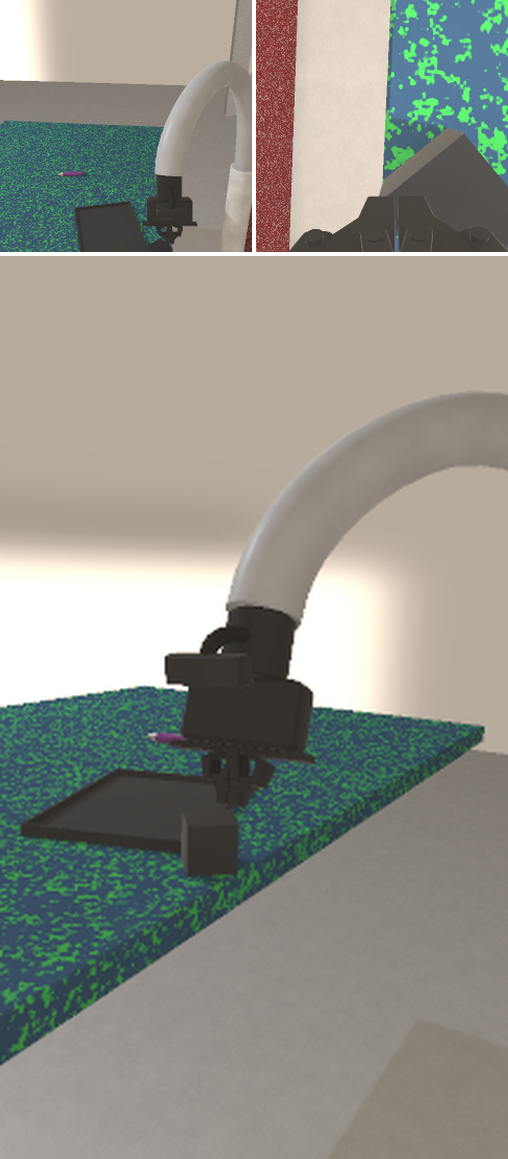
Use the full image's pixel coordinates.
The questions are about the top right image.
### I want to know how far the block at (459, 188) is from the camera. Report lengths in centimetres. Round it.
approx. 11 centimetres

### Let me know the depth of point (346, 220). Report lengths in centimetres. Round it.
approx. 100 centimetres

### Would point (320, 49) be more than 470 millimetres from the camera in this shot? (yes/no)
yes

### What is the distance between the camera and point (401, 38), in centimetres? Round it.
approx. 15 centimetres

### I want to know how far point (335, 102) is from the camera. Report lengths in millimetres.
approx. 989 millimetres

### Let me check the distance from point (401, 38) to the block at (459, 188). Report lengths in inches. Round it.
approx. 3 inches

